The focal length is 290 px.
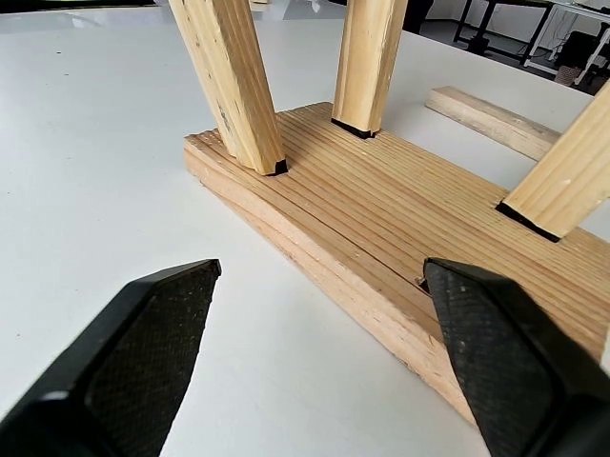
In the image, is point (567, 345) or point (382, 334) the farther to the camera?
point (382, 334)

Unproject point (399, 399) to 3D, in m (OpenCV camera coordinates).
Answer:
(0.037, 0.065, 0.124)

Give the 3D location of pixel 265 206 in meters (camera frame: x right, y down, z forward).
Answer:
(-0.027, -0.023, 0.163)

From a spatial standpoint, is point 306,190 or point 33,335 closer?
point 33,335

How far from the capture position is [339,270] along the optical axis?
0.455ft

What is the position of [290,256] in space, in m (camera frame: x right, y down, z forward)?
(-0.013, 0.006, 0.167)

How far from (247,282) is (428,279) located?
97 mm

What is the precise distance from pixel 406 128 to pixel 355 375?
27.8cm

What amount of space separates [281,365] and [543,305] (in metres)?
0.13

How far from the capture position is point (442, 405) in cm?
12.4

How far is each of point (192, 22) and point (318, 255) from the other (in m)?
0.13

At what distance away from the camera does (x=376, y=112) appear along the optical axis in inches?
9.04

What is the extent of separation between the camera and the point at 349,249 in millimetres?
144

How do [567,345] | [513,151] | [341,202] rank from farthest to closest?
1. [513,151]
2. [341,202]
3. [567,345]

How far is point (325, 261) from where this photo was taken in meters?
0.14

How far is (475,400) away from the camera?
0.228 ft

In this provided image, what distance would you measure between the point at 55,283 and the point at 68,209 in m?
0.06

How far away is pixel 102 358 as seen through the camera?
2.02 inches

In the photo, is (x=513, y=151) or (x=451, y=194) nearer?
(x=451, y=194)

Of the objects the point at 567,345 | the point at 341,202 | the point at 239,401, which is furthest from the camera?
the point at 341,202

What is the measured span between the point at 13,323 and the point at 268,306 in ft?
0.36

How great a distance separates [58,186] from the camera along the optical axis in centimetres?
19.3

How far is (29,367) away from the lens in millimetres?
114
